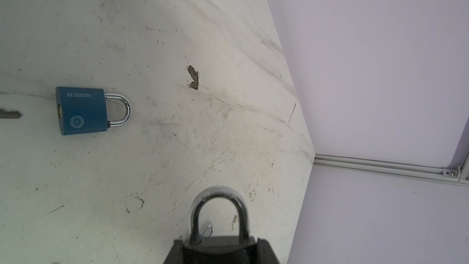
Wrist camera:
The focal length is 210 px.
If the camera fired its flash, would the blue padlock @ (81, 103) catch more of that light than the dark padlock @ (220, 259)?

No

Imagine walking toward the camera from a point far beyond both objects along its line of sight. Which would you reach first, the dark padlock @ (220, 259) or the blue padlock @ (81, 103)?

The blue padlock

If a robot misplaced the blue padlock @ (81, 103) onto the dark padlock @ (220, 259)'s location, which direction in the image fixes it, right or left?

Left

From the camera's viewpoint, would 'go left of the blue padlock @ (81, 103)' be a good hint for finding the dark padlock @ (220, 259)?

No

